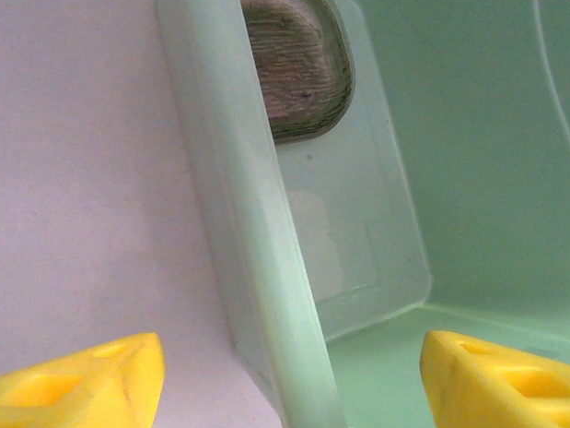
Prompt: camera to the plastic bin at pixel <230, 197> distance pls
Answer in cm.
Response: about 9.5 cm

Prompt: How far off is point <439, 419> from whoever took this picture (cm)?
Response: about 8.5 cm

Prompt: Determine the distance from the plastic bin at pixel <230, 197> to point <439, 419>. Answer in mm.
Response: about 74 mm

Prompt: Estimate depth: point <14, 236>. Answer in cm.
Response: about 22.6 cm

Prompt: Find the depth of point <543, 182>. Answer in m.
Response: about 0.249 m

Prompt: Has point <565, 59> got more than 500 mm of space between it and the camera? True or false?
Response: false

